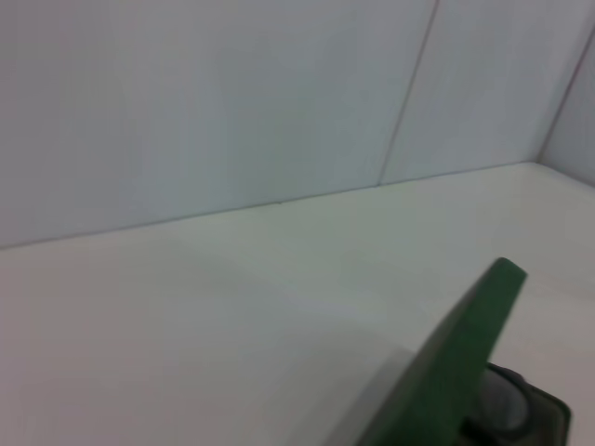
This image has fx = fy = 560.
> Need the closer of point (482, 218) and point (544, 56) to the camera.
point (482, 218)
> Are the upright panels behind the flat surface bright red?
No, they are whitish grey.
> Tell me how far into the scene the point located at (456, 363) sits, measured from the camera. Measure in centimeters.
20.1 centimeters
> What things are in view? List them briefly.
A pale flat surface, whitish wall panels, a dark green gripper finger and a black and grey part beside it
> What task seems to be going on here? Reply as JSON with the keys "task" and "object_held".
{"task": "none apparent", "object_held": null}
